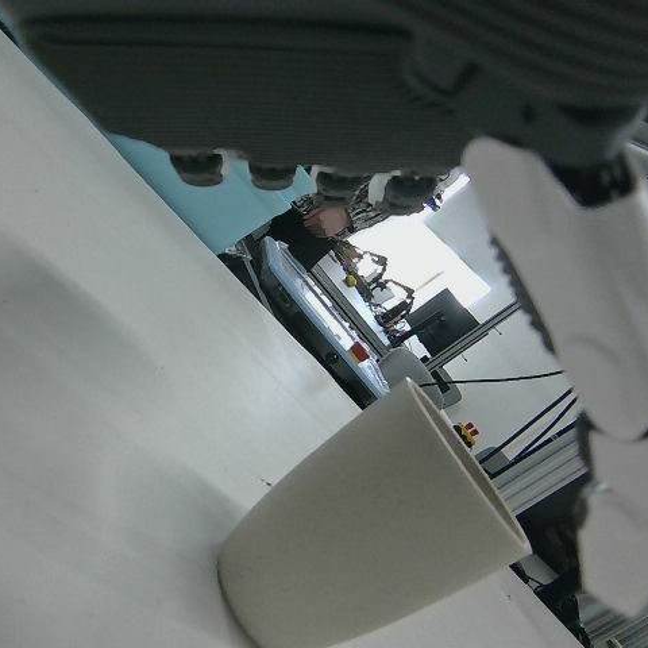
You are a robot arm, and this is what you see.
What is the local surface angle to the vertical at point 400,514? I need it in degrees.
5 deg
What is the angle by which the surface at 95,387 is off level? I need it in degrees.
0 deg
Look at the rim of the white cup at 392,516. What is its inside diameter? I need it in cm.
6.2cm
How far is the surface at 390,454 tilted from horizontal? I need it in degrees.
84 deg
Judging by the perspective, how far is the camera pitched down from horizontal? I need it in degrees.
7 deg
